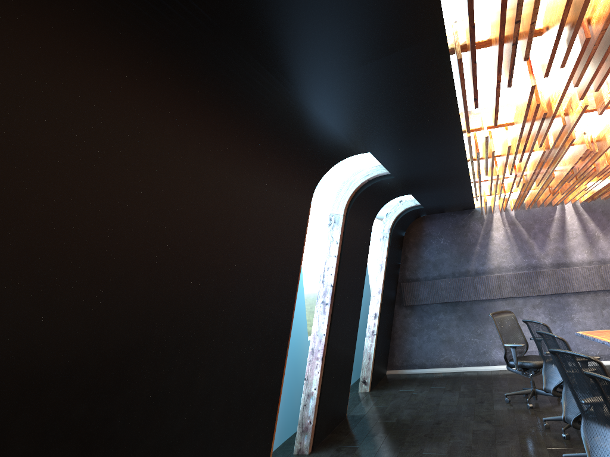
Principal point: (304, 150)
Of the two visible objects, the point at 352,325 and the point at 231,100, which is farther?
the point at 352,325

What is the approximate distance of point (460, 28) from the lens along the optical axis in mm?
3021

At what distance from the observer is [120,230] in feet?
8.29

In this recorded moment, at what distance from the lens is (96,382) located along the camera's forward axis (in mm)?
2468

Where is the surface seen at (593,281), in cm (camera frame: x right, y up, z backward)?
(534, -244, -968)

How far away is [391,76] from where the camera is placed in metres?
3.24

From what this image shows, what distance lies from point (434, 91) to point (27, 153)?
254 cm

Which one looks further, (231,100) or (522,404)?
(522,404)

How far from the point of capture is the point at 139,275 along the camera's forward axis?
106 inches

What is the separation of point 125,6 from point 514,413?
7.08m

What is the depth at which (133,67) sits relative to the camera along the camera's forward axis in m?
2.39

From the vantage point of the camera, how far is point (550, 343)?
507cm

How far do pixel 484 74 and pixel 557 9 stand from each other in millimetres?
2369

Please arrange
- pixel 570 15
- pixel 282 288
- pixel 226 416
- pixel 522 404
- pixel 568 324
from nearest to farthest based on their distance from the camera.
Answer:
pixel 570 15, pixel 226 416, pixel 282 288, pixel 522 404, pixel 568 324

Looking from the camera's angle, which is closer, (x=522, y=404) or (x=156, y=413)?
(x=156, y=413)

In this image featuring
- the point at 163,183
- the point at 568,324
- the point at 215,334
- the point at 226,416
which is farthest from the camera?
the point at 568,324

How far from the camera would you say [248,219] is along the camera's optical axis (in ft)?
12.6

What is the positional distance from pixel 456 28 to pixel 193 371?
8.53ft

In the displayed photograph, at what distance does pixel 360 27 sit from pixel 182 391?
241 cm

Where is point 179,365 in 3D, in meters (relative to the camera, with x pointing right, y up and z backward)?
(-0.76, -1.30, -3.15)

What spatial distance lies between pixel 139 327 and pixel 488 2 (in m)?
2.94

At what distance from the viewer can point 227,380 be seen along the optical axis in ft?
12.4

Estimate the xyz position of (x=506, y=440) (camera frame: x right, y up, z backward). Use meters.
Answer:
(2.23, -3.21, -5.78)
